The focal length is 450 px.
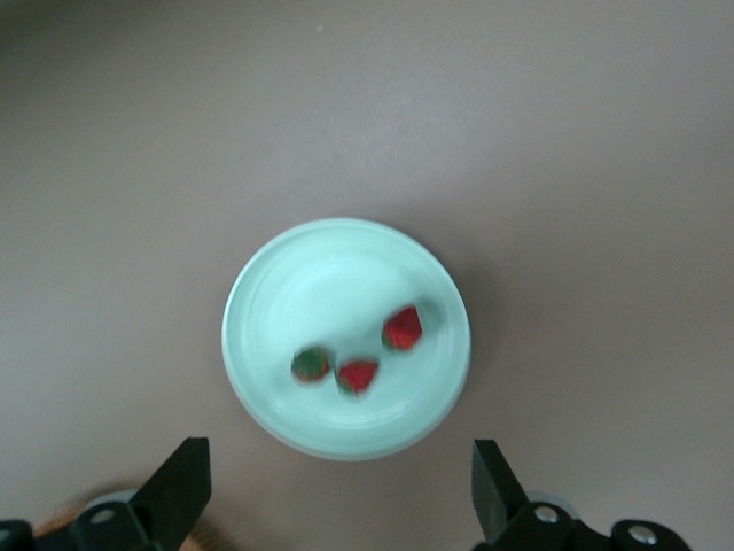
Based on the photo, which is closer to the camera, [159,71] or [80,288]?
[159,71]

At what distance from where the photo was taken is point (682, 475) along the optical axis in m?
0.382

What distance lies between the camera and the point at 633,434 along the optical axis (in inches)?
14.89

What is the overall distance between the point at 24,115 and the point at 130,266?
0.145m

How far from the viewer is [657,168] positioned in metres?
0.338

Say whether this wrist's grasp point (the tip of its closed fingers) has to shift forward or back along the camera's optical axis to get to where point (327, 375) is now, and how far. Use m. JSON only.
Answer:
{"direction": "forward", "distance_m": 0.211}

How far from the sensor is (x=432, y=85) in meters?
0.336

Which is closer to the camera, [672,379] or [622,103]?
[622,103]

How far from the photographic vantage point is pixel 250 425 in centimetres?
39.8

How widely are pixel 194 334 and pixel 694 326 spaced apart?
1.370 ft

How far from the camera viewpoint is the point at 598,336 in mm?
365

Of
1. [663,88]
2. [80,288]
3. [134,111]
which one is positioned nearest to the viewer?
[663,88]

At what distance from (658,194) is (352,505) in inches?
14.54

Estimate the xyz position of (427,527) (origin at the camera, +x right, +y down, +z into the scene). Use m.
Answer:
(0.052, 0.227, 0.406)

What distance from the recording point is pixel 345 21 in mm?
330

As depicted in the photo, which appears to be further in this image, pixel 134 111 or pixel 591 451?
pixel 591 451

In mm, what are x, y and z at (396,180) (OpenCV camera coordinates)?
(20, -79, 351)

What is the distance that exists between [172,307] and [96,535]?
1.006ft

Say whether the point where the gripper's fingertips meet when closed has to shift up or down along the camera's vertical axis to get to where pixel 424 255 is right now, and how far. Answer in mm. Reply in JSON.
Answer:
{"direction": "up", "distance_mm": 81}

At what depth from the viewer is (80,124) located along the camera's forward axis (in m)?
0.356

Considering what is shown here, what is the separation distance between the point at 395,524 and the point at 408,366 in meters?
0.157

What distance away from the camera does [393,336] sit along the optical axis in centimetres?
34.7

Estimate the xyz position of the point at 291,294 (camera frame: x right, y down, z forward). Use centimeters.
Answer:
(-6.5, 1.1, 36.7)

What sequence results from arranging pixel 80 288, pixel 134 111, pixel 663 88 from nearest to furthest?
pixel 663 88
pixel 134 111
pixel 80 288

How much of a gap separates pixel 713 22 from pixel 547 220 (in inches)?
6.97

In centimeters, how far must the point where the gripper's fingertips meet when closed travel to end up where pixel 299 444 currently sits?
23.2

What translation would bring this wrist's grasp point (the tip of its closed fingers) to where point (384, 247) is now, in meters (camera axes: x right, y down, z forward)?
(0.021, -0.088, 0.185)
